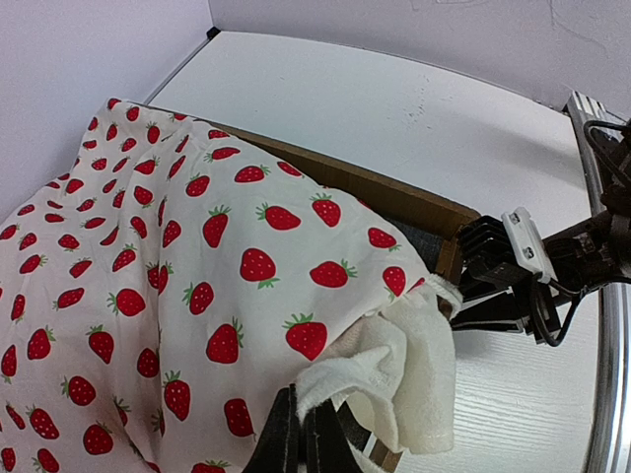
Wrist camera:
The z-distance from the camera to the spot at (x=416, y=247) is 25.6 cm.
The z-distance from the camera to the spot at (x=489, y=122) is 44.5 cm.
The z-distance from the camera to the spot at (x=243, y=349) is 12.5 cm.
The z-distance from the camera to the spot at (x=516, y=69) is 47.7 cm.
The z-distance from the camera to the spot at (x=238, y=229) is 15.8 cm.
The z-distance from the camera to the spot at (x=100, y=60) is 38.2 cm.
